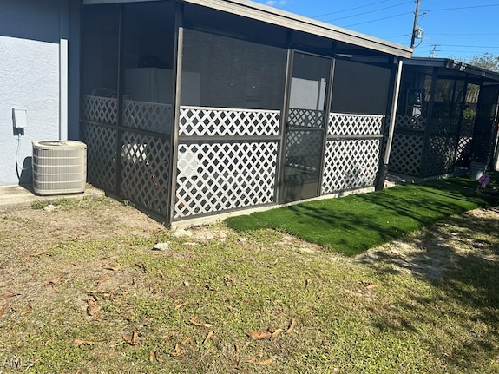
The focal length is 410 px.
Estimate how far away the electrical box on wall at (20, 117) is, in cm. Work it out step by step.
Edges: (19, 108), (19, 129)
Actual size: about 30.2 cm
Size in pixels = 129 - 108 = 21 px
Depth = focal length * actual size / size in pixels = 410 * 30.2 / 21 = 589.6 cm
